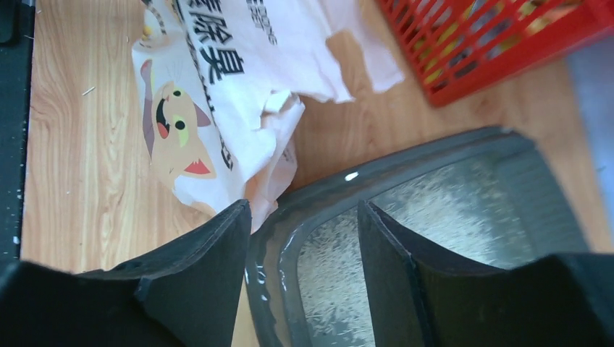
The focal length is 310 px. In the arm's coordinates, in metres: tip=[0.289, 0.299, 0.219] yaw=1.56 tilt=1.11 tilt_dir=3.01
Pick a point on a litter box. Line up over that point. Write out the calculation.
Litter box: pixel (468, 188)
Where the gripper would land: (267, 223)
Offset right in the picture ≈ 0.260 m
Offset up in the picture ≈ 0.050 m
Picture right, in the arm's axes = (cos(yaw), sin(yaw)) = (cos(1.56), sin(1.56)) = (0.011, 1.000)
Picture up, in the arm's axes = (-sin(yaw), cos(yaw)) = (-1.000, 0.011)
Move = offset right · picture right + offset up · picture up = 0.260 · (0.011, 1.000) + 0.050 · (-1.000, 0.011) = (-0.047, 0.261) m
Target = tip + move = (0.289, 0.299) + (-0.047, 0.261) = (0.242, 0.560) m
Length of the move = √((-0.047)² + 0.261²) = 0.265 m
Already lined up (within 0.02 m)? 0.265 ≥ 0.02, so no
